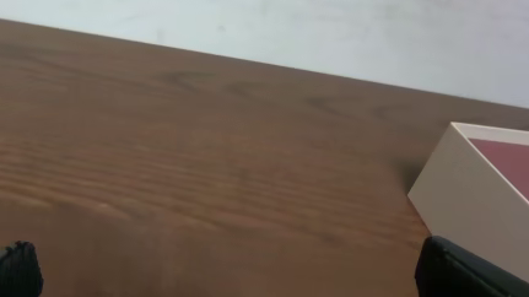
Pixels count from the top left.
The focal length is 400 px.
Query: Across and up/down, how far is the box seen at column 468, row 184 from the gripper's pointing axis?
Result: Right by 20.3 centimeters / down by 11.9 centimeters.
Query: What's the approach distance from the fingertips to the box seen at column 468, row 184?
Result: 19.6 centimeters.
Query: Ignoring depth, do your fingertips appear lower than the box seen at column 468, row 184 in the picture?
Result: Yes.
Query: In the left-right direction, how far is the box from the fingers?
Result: Right by 20.3 centimeters.
